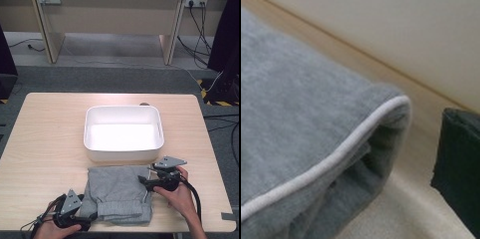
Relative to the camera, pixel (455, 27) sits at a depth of 119 millimeters.
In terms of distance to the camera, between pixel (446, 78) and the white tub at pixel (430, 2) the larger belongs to pixel (446, 78).
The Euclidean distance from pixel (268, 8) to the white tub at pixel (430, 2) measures 96 millimeters.
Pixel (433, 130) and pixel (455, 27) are 44 millimeters apart.
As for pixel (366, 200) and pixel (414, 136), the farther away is pixel (414, 136).
